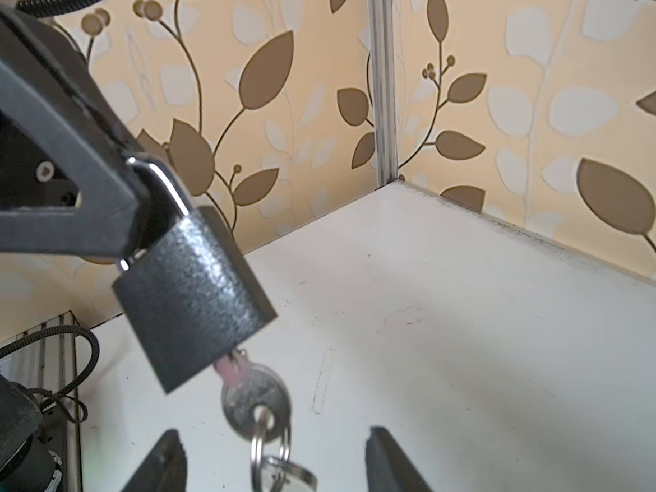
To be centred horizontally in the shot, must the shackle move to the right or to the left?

right

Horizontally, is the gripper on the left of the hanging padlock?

no

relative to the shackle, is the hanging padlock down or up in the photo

down

